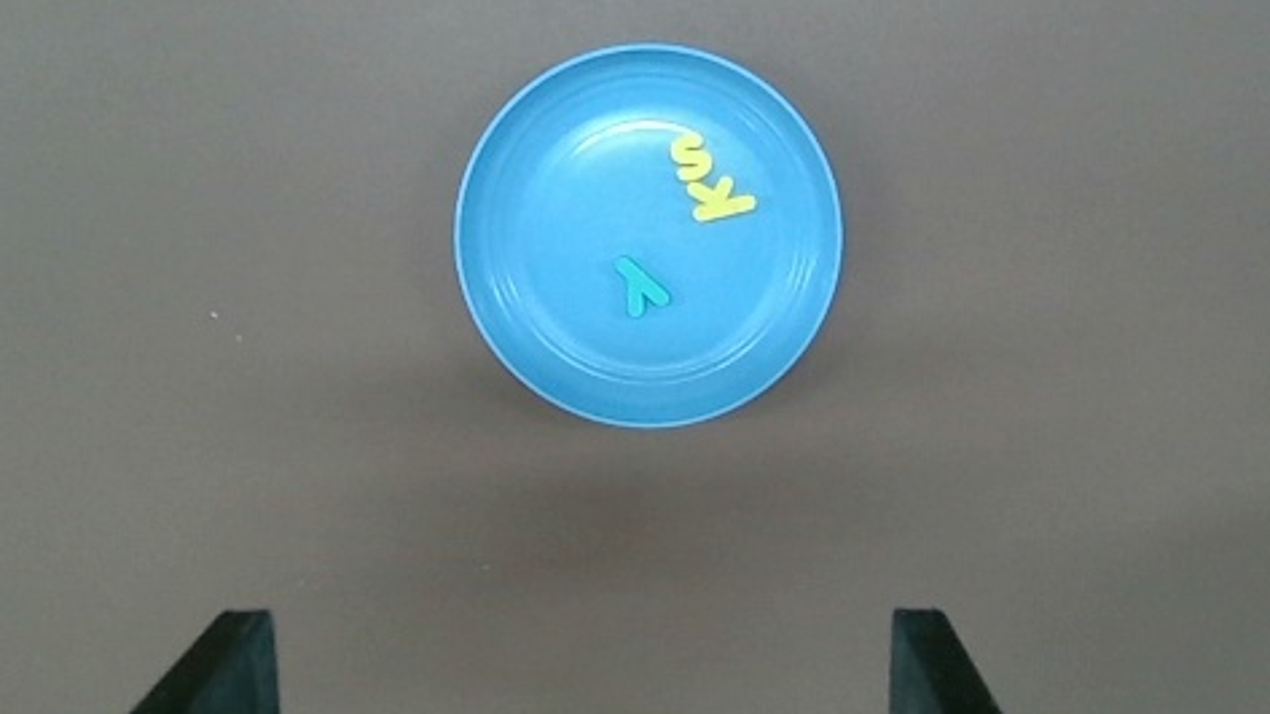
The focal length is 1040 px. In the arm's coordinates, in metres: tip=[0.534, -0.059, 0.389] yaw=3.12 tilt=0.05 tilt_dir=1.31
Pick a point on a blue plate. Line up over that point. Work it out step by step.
Blue plate: at (648, 221)
Going straight down, the gripper lands at: (642, 257)
Offset right in the image ≈ 0.004 m
Offset up in the image ≈ 0.019 m
Image right, in the arm's axes = (cos(yaw), sin(yaw)) = (cos(3.12), sin(3.12)) = (-1.000, 0.022)
Image up, in the arm's axes = (-sin(yaw), cos(yaw)) = (-0.022, -1.000)
Move = offset right × image right + offset up × image up = 0.004 × (-1.000, 0.022) + 0.019 × (-0.022, -1.000) = (-0.004, -0.019) m
Goal = tip + move = (0.534, -0.059) + (-0.004, -0.019) = (0.530, -0.078) m
Length of the move = √((-0.004)² + (-0.019)²) = 0.019 m
Lined up before the move (within 0.02 m)? 0.019 < 0.02, so yes
